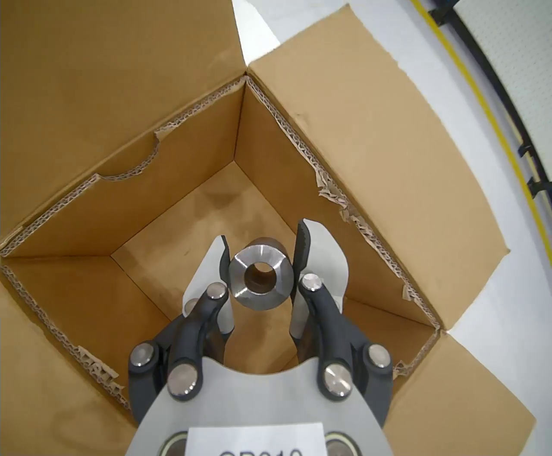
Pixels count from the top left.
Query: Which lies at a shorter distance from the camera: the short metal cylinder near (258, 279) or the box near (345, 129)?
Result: It looks like the short metal cylinder is nearer.
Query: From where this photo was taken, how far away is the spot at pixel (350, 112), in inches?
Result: 7.1 in.
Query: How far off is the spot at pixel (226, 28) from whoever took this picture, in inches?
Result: Somewhere near 5.3 in.
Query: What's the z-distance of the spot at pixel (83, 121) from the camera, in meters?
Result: I'd say 0.118 m.
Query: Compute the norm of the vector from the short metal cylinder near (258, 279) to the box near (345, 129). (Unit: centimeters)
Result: roughly 14.9 cm
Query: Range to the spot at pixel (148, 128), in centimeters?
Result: 14.7 cm, roughly.
